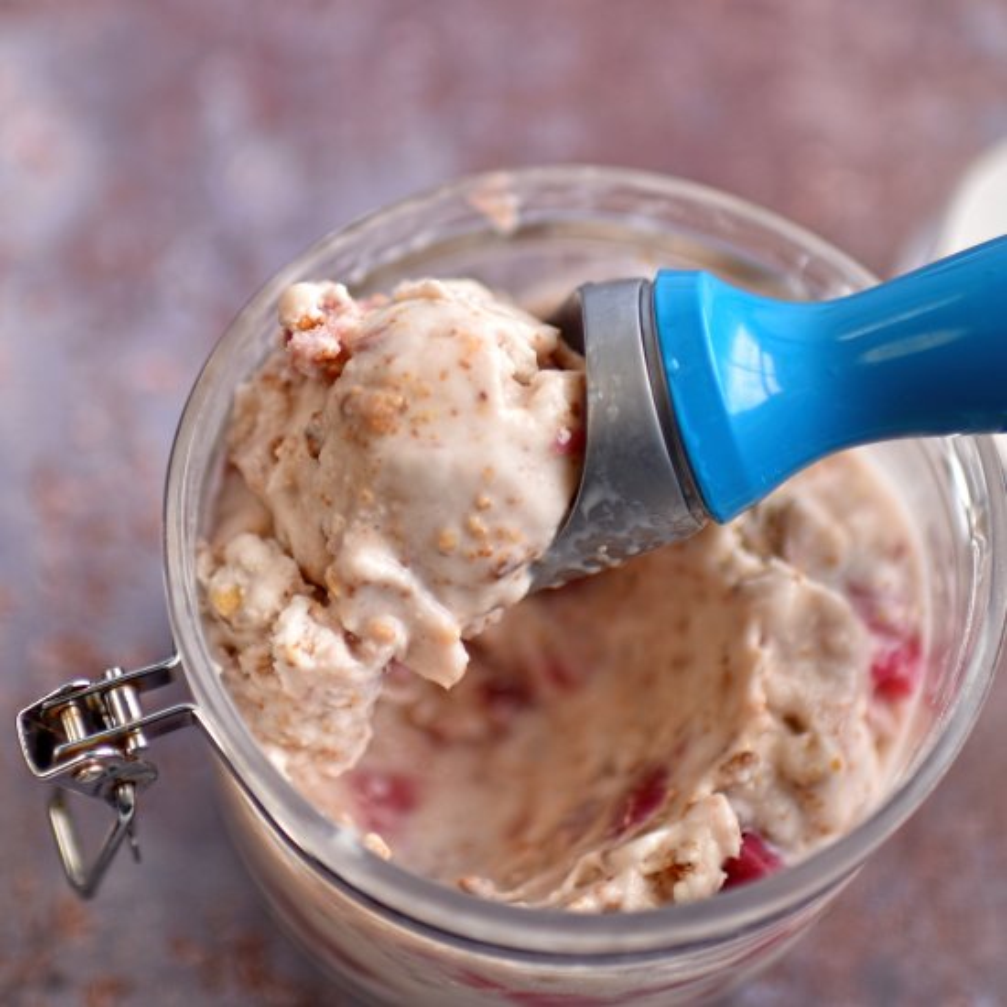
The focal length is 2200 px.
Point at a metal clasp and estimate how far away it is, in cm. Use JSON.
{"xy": [97, 757], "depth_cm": 29.2}
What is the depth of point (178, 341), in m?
0.405
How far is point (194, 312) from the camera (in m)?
0.408
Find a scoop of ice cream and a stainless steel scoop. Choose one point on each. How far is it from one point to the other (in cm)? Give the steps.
Scoop of ice cream: at (394, 482), depth ≈ 28.3 cm
Stainless steel scoop: at (621, 438), depth ≈ 28.3 cm
Difference across the image ≈ 3.0 cm
Depth difference = 28.3 - 28.3 = 0.0 cm
Total distance = sqrt(difference across the image^2 + depth difference^2) = sqrt(3.0^2 + 0.0^2) = 3.0 cm
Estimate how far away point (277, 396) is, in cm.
30.8
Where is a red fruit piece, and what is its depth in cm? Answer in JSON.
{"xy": [641, 799], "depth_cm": 31.6}
